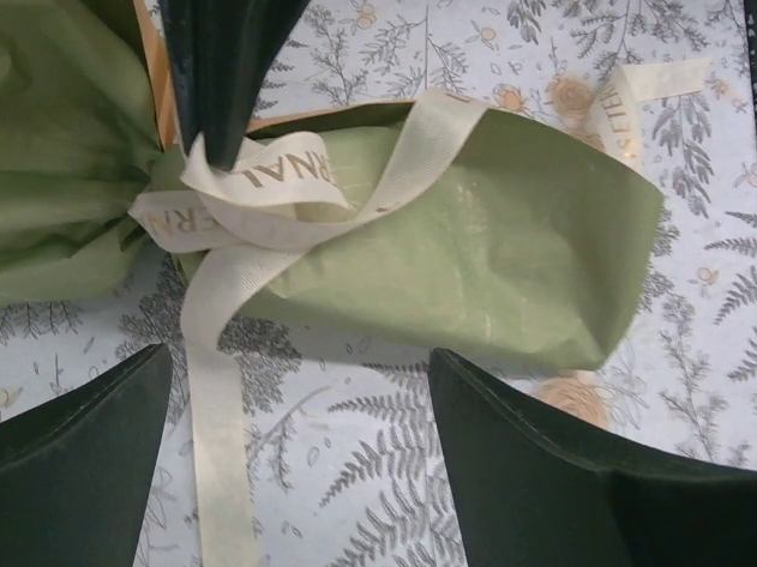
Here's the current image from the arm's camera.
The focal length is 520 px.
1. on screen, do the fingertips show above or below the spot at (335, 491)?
Above.
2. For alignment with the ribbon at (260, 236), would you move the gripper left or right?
Left.
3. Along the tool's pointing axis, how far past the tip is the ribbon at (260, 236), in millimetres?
47 mm.
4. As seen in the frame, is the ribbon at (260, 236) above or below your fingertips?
Above.
